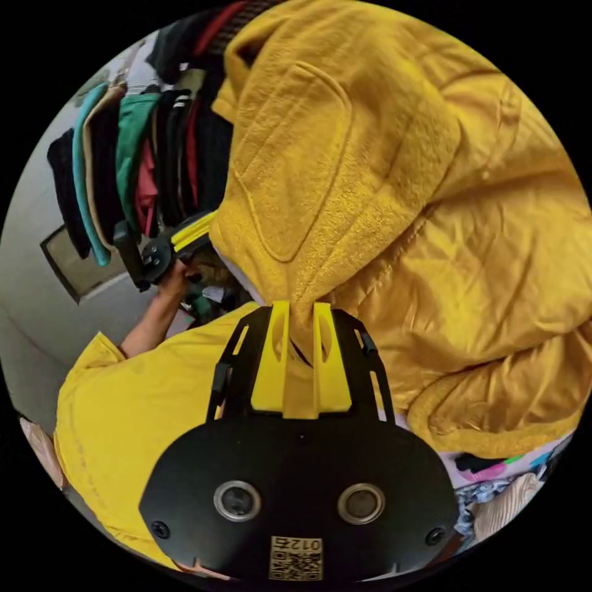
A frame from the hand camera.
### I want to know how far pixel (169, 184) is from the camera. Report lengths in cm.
~32.0 centimeters

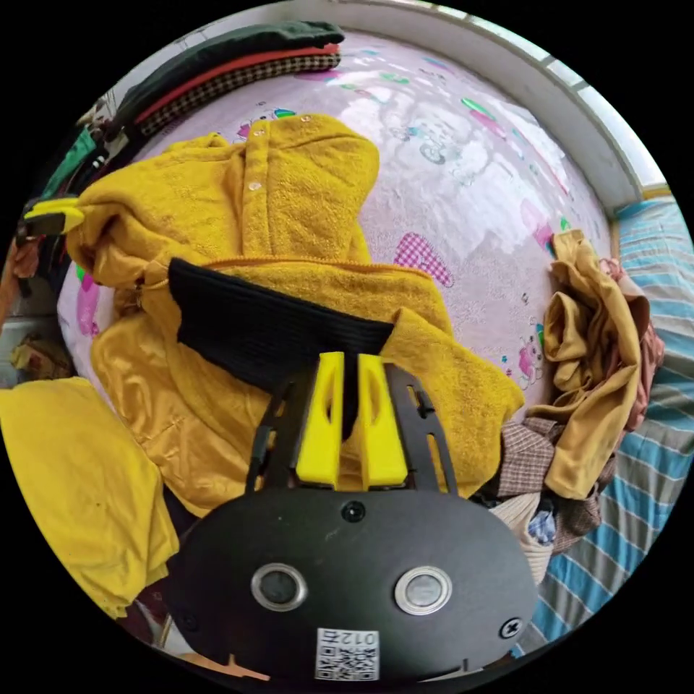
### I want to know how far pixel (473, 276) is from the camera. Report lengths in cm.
~26.8 centimeters

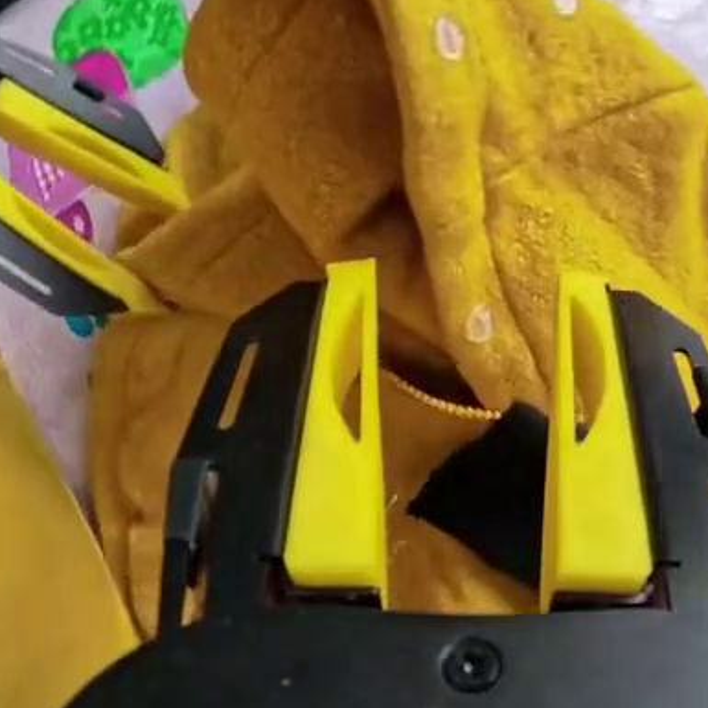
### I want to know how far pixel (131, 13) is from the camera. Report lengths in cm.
~36.8 centimeters

